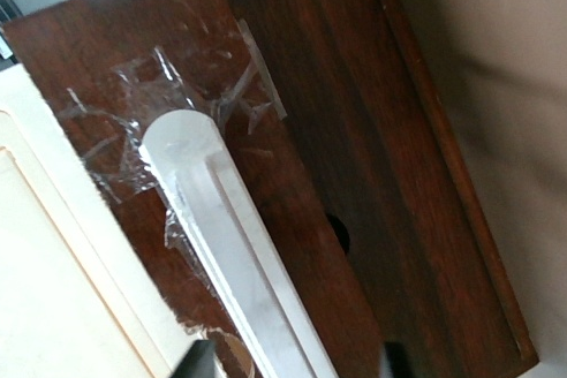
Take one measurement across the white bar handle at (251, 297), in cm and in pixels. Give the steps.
Actual size ~ 3.0 cm
Edge pixels: (226, 311), (289, 276)
Size in pixels = sqrt((289 - 226)**2 + (311 - 276)**2) = 72 px
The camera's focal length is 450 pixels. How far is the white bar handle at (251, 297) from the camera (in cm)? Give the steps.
Distance from the camera = focal length * actual size / size in pixels = 450 * 3.0 / 72 = 18.8 cm
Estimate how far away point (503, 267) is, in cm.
35.4
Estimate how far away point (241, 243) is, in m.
0.18
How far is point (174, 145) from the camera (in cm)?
17.9
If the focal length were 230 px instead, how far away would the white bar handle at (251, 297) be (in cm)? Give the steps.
Distance from the camera = focal length * actual size / size in pixels = 230 * 3.0 / 72 = 9.6 cm
